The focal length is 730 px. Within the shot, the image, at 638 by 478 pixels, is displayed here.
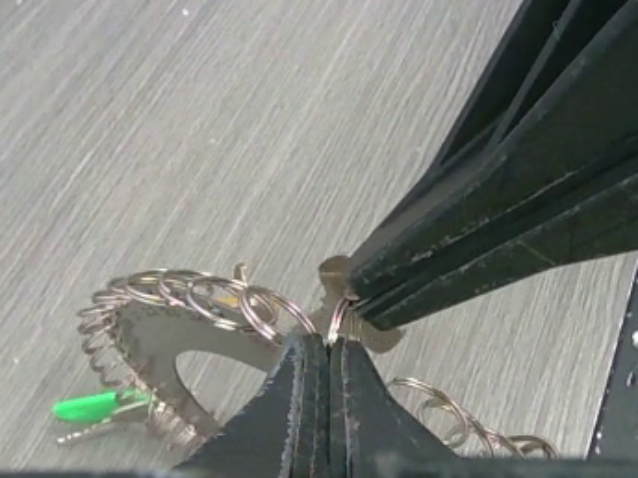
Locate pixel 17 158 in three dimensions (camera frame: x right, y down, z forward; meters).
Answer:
(-0.148, -0.040, 0.364)

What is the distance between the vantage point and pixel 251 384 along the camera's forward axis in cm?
32.5

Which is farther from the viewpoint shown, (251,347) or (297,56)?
(297,56)

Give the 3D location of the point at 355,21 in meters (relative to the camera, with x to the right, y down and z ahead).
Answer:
(0.022, -0.130, 0.437)

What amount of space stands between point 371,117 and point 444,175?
0.878ft

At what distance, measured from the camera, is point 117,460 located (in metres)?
0.301

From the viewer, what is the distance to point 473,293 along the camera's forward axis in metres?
0.129

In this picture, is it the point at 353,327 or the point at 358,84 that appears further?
the point at 358,84

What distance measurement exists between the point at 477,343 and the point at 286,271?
9.9cm

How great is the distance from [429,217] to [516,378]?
239mm

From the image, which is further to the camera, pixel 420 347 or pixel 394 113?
pixel 394 113

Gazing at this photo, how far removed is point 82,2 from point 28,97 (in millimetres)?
71

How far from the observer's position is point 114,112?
0.384 metres

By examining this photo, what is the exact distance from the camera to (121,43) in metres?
0.406

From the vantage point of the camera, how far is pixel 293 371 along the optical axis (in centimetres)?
11.9

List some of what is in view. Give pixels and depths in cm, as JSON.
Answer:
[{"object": "green key", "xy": [91, 406], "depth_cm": 30.7}]

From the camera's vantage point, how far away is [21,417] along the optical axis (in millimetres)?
305

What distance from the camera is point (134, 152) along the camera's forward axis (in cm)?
37.4
